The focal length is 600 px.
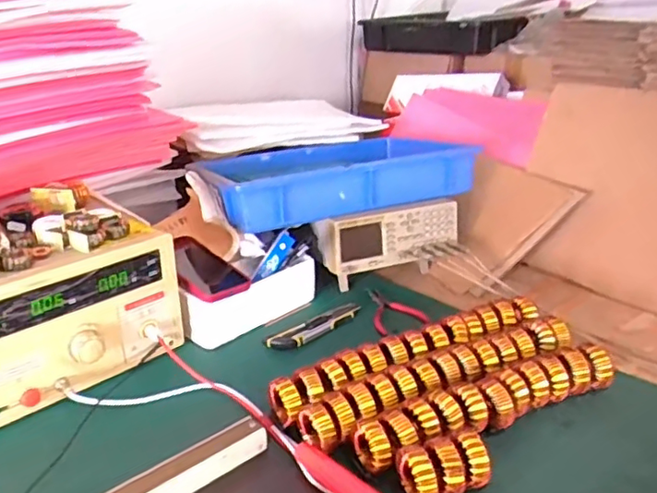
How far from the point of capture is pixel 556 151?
1290mm

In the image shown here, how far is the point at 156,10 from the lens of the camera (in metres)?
1.629

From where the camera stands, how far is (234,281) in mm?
871

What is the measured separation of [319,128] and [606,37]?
507mm

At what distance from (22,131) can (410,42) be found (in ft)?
3.252

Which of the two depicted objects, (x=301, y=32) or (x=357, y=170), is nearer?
(x=357, y=170)

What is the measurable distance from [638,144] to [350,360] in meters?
0.681

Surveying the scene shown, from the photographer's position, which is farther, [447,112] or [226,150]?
[447,112]

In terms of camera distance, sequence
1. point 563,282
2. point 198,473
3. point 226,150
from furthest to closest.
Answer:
point 226,150 → point 563,282 → point 198,473

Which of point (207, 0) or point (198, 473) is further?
point (207, 0)

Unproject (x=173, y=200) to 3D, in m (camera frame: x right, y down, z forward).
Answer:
(-0.286, -0.084, 1.086)

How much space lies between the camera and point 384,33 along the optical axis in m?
1.534

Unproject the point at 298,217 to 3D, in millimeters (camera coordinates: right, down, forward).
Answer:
(-43, -41, 851)

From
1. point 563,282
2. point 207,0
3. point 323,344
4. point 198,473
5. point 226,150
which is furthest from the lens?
point 207,0

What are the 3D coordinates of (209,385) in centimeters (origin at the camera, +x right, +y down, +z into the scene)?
(-13.8, 16.0, 68.3)

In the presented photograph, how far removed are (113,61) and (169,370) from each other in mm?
462

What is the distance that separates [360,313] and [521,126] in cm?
49.9

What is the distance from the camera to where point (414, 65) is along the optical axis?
1.539 metres

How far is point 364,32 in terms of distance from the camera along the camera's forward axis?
1.566 m

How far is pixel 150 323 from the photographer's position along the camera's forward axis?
74.5 centimetres

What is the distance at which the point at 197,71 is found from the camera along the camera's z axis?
1.751 meters

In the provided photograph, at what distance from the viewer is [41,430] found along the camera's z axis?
630mm

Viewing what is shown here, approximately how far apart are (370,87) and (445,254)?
2.822ft
